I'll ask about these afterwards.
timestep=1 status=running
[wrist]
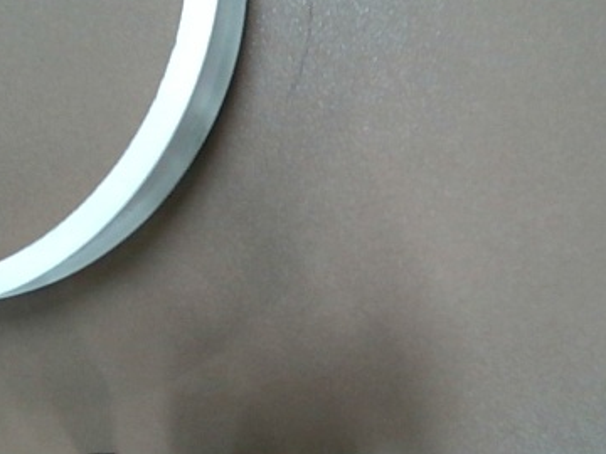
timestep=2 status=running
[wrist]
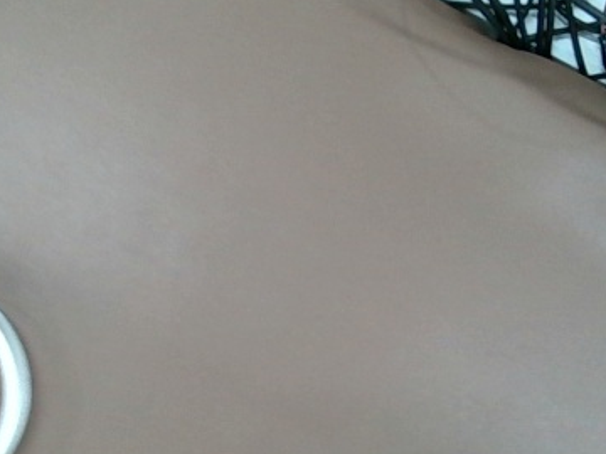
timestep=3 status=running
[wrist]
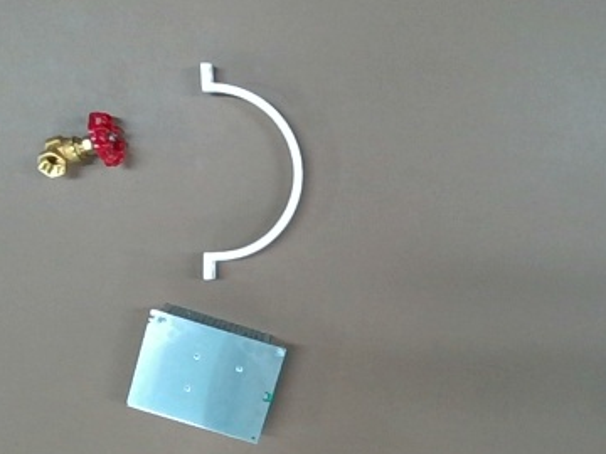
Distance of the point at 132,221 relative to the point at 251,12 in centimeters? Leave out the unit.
22.5
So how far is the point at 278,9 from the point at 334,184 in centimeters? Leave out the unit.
16.8
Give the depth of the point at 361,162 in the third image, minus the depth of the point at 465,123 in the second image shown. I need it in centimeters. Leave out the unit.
12.7
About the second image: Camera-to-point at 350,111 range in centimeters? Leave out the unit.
49.0
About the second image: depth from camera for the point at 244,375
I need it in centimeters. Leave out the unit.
46.1
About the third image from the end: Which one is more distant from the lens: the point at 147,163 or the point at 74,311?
point at 74,311
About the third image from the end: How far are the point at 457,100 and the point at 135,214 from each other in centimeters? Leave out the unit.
7.9
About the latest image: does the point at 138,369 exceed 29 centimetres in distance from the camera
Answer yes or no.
yes
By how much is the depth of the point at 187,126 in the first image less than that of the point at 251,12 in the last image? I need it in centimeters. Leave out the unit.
46.6
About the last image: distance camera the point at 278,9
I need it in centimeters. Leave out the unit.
60.9
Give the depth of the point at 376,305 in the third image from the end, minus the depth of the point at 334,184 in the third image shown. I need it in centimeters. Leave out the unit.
-46.6
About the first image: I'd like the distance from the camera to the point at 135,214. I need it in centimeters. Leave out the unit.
15.0
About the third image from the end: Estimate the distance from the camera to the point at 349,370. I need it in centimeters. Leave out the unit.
15.8
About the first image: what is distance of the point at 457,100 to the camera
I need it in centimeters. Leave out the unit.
15.5
